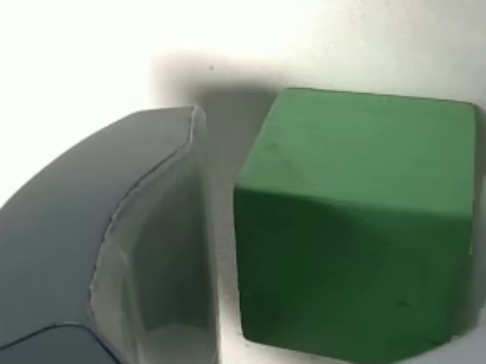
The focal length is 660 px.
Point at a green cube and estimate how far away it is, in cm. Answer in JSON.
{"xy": [358, 182], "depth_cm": 11.4}
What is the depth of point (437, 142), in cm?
12.2
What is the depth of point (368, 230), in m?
0.112
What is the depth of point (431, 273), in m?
0.111
